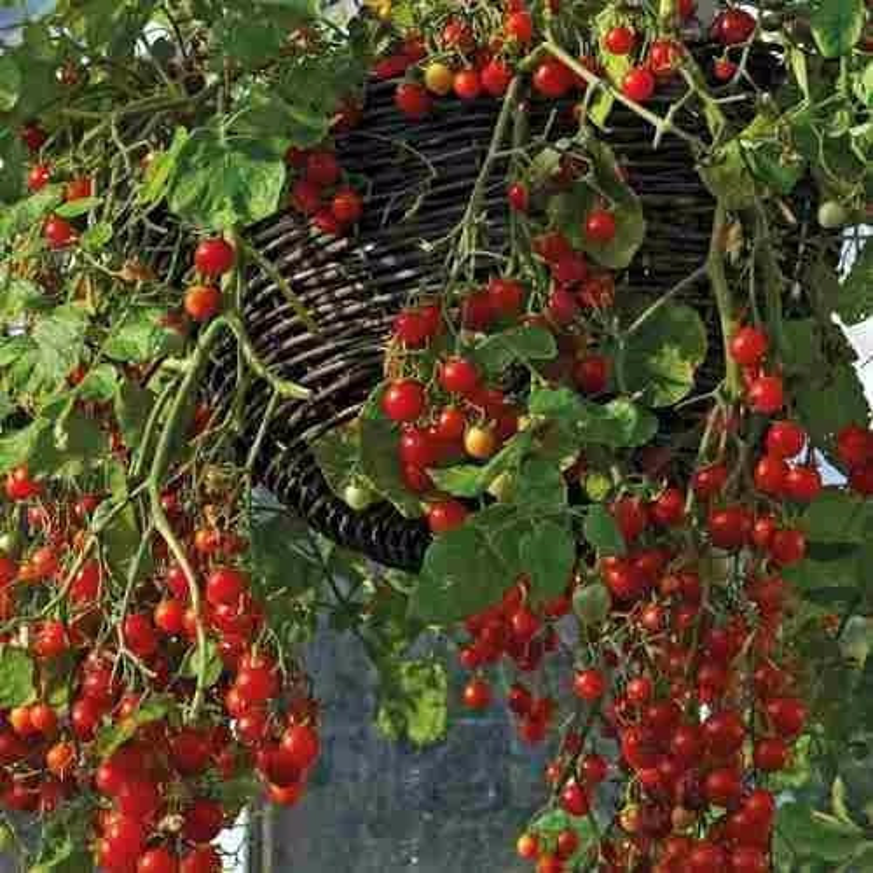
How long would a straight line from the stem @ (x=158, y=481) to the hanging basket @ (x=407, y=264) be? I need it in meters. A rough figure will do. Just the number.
0.2
